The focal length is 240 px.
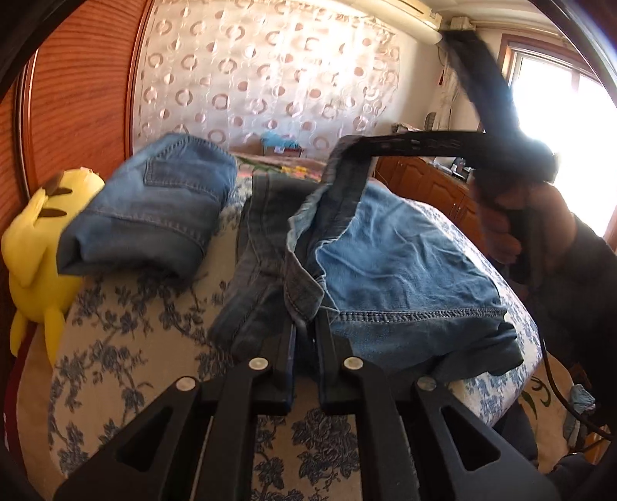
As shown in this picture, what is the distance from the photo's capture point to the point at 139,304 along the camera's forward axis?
0.16m

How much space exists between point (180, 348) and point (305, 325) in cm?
10.8

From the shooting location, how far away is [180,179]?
0.769ft

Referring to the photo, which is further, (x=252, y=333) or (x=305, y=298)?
(x=252, y=333)

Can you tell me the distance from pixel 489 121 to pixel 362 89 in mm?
2141

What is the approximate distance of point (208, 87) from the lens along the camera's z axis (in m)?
1.42

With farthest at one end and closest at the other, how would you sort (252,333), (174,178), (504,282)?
(504,282), (174,178), (252,333)

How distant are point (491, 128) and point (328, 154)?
213.6 centimetres

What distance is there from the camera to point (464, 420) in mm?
44

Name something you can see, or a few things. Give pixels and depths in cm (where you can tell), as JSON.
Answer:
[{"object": "yellow plush toy", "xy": [34, 238]}, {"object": "flower-print bed sheet", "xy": [127, 327], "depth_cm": 14.5}]

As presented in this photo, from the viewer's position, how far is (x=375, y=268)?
0.719 ft

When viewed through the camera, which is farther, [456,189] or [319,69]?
[319,69]

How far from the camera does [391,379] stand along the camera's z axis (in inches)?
2.72

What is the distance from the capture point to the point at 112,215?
150mm

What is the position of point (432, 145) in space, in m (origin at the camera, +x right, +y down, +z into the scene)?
(0.083, -0.072, 0.128)

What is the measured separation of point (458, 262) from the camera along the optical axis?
0.830 feet

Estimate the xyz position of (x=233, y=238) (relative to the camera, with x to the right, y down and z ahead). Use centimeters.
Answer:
(-8.5, -2.0, 26.8)

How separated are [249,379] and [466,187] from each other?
1822mm
